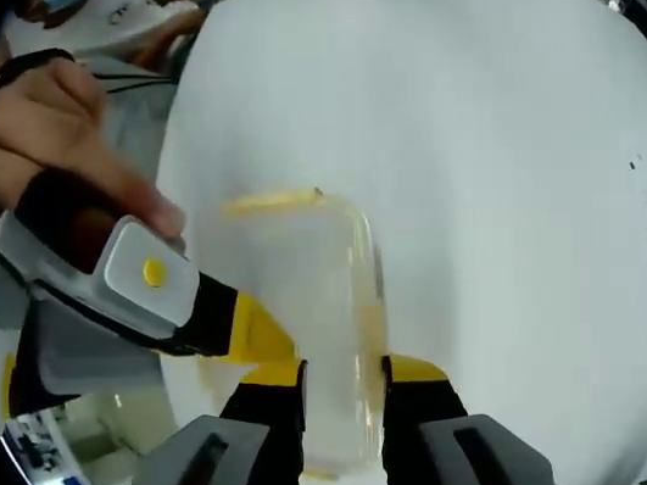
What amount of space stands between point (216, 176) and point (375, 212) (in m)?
0.167

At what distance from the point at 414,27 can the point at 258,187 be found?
25.6cm

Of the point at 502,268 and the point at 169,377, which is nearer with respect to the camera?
the point at 502,268

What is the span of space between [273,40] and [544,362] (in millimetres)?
463

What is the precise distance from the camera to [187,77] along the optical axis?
29.7 cm

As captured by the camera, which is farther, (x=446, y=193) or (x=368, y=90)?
(x=368, y=90)

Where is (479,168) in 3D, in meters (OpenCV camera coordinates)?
(0.127, -0.060, 0.177)

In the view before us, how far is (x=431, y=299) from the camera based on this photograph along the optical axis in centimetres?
17.9

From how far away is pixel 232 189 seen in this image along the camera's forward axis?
0.238m

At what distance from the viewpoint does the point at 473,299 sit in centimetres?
16.9

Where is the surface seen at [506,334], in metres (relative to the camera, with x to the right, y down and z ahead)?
(0.143, 0.075, 0.158)

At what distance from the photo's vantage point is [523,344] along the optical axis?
15.1cm

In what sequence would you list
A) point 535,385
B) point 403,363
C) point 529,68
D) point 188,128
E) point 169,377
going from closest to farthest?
point 403,363, point 535,385, point 529,68, point 169,377, point 188,128

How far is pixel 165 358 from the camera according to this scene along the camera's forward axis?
0.247 m

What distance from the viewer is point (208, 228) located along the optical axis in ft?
0.785

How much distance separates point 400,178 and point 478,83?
13.6 centimetres

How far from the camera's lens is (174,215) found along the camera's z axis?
0.083 m

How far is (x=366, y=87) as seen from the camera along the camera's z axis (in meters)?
0.212

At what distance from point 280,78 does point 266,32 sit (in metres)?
0.119

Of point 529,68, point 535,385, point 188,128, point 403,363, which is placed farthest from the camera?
point 188,128

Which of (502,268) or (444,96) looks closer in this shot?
(502,268)

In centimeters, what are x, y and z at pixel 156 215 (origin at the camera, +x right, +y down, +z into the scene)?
(-5.9, -0.9, 7.7)

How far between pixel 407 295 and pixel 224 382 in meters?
0.189
